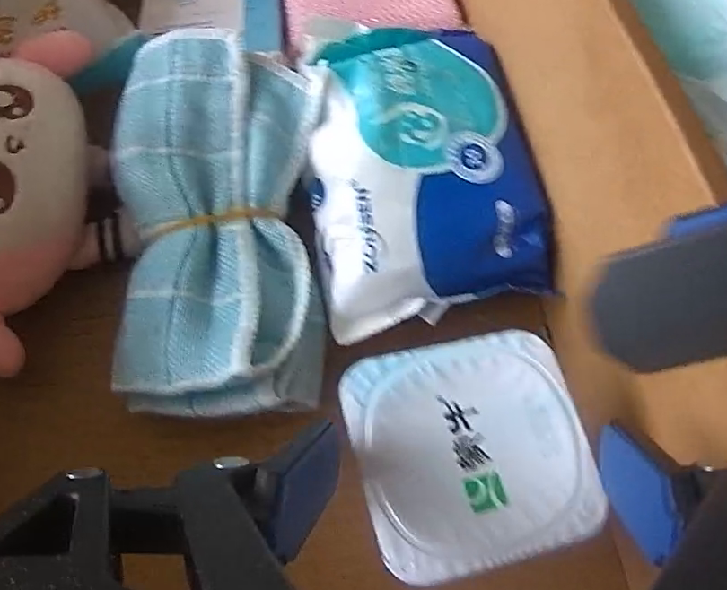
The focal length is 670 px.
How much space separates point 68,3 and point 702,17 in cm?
28.0

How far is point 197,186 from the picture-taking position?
23.8cm

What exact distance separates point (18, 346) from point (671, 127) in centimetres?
23.0

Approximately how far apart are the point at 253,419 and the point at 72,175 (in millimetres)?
111

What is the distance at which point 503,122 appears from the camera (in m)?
0.254

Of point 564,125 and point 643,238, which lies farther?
point 564,125

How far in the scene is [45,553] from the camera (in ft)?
0.277

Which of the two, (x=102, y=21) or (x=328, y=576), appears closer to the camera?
(x=328, y=576)

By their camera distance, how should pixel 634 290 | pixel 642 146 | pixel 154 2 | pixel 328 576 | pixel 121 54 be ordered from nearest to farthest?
1. pixel 634 290
2. pixel 642 146
3. pixel 328 576
4. pixel 121 54
5. pixel 154 2

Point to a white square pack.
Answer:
(476, 464)

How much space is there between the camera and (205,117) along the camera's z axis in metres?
0.241

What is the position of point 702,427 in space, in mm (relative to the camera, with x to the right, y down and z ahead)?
(93, 38, 168)

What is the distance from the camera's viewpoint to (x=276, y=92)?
0.250 meters

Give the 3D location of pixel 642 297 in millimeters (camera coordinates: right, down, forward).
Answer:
(38, 0, 87)

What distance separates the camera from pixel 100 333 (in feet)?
0.811

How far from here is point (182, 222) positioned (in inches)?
9.14

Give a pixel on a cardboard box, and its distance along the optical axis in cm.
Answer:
(646, 96), 17.9 cm

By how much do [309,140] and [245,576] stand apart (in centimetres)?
19.9

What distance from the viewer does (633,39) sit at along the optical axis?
183 mm
